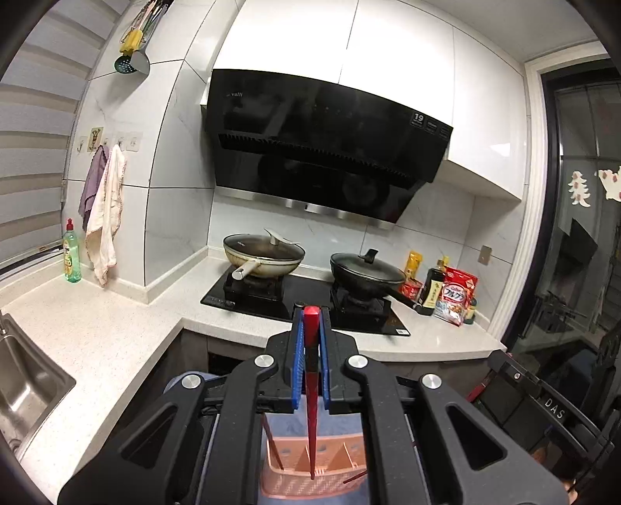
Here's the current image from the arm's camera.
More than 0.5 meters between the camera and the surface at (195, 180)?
yes
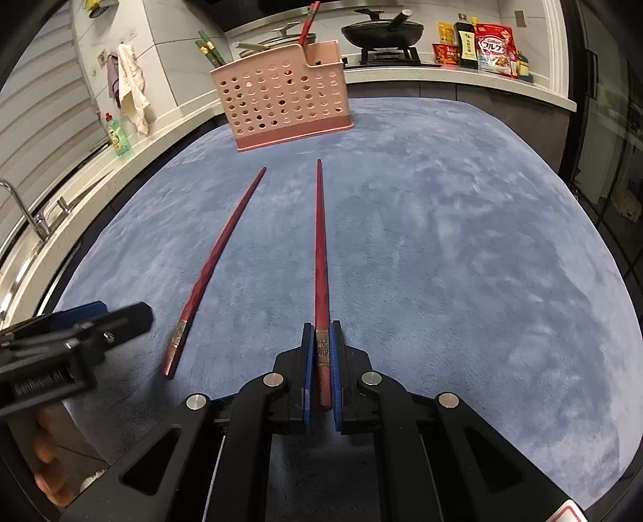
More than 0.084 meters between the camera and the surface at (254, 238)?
yes
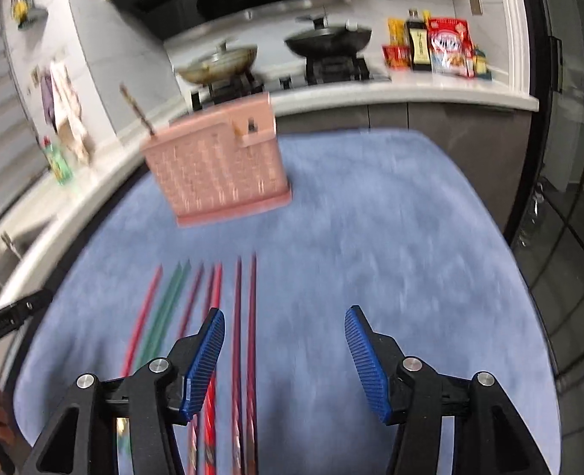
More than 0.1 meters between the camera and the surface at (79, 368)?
yes
